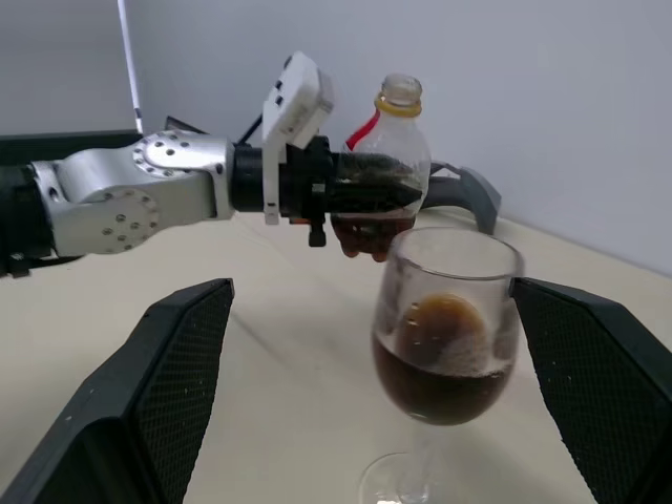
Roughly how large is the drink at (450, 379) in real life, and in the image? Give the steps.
Physical size ≈ 5.7 cm
Opposite edges: (404, 314), (477, 416)
Size in the image = sqrt((477 - 404)^2 + (416 - 314)^2) = 125 px
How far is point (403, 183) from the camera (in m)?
0.287
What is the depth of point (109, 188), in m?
0.246
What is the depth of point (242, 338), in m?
0.384
